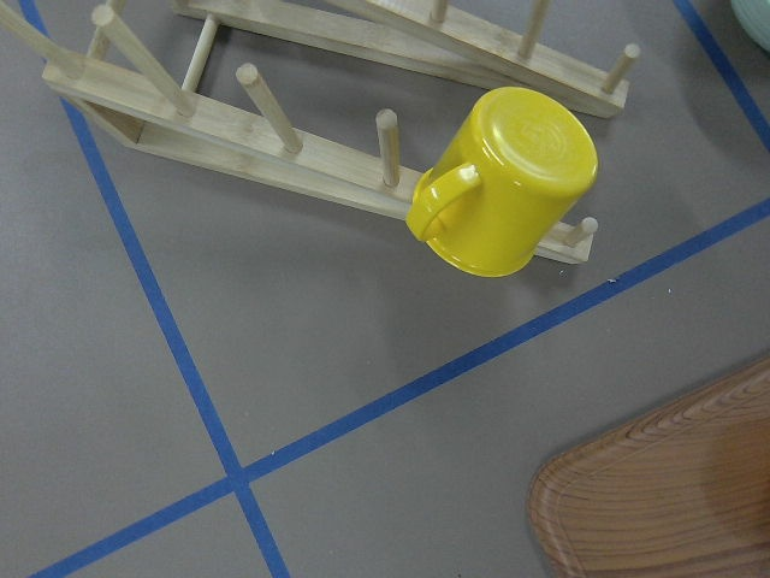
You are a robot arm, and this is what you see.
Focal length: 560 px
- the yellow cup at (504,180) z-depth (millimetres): 246
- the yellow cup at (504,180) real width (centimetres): 6.3
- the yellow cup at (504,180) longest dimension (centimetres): 9.4
